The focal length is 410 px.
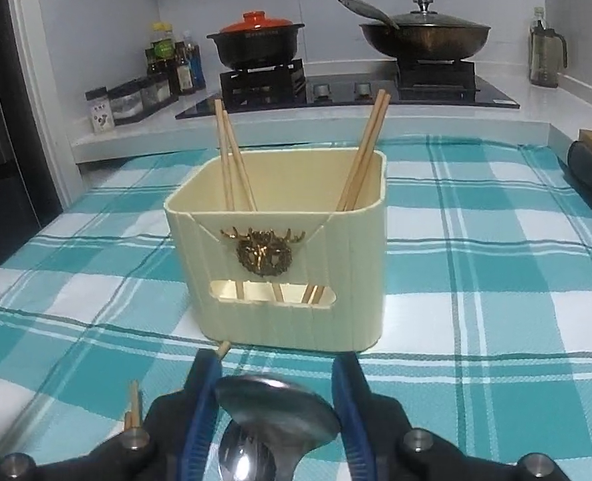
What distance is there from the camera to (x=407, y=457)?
0.240 ft

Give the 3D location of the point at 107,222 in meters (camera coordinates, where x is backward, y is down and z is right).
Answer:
(-0.588, -0.030, -0.291)

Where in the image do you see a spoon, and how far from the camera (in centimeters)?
[278,410], 10.0 centimeters

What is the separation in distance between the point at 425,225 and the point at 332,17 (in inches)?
37.20

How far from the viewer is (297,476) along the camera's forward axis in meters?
0.227

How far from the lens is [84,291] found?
425mm

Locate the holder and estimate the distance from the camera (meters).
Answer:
(281, 258), 0.278 meters

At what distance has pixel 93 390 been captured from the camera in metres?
0.296

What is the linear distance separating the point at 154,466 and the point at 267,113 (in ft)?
2.580

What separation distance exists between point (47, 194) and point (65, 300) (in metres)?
0.590

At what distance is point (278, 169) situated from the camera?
38.0cm

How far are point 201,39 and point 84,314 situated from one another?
1.135m

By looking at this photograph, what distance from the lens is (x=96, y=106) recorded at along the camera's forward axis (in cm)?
85.9

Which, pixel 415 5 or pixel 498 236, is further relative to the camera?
pixel 415 5

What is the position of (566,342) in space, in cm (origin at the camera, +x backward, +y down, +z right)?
(-28.4, 8.3, 23.0)

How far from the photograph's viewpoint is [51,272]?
1.532ft

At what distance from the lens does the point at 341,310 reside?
294 millimetres

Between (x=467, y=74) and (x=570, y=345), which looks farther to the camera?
(x=467, y=74)
